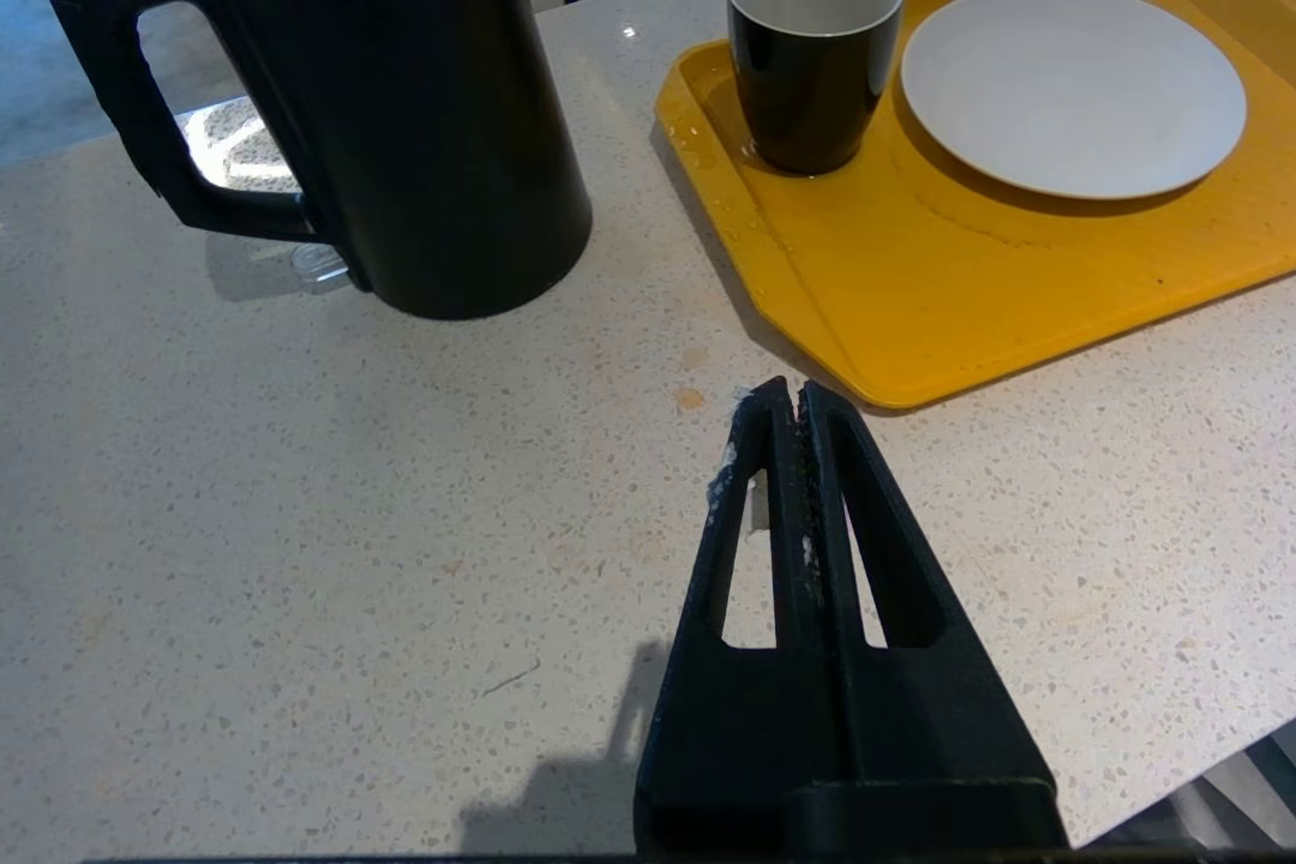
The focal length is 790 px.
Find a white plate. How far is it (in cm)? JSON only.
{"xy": [1075, 94], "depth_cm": 47.5}
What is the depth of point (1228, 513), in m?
0.347
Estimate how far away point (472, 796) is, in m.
0.298
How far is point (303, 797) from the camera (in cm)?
29.9
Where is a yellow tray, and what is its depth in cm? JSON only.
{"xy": [937, 277], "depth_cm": 41.9}
